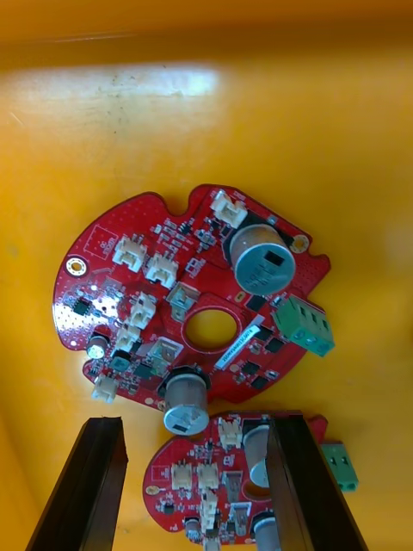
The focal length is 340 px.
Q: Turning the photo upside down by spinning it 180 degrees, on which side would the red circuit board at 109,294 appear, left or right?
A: right
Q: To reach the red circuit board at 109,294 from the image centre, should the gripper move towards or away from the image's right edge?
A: away from
